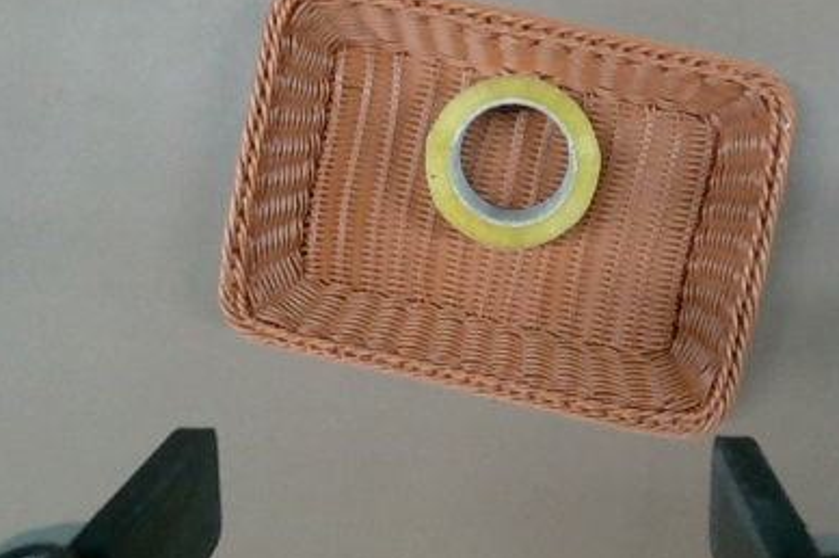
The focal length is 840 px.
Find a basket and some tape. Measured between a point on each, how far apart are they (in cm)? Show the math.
Basket: at (264, 158), depth ~ 55.6 cm
Tape: at (513, 163), depth ~ 59.7 cm
Difference in the image plane ~ 16.5 cm
Depth difference = 59.7 - 55.6 = 4.1 cm
Straight-line distance = sqrt(difference in the image plane**2 + depth difference**2) = sqrt(16.5**2 + 4.1**2) = 17.0 cm
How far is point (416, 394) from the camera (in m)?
0.609
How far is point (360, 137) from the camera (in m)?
0.601
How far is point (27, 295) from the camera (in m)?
0.618
